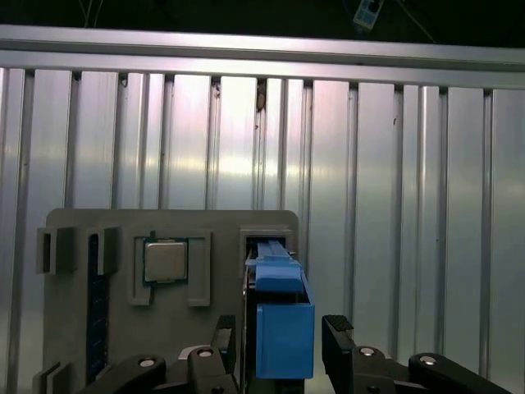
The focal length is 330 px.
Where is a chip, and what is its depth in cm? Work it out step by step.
Location: (166, 262)
Edges: (144, 261), (186, 261)
Apparent span = 186 − 144 = 42 px
Real span ≈ 3.2 cm
Distance = focal length × real span ÷ apparent span = 330 × 3.2 ÷ 42 = 25.1 cm
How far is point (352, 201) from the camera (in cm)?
28.2
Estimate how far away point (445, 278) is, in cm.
28.1
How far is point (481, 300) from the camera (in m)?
0.282
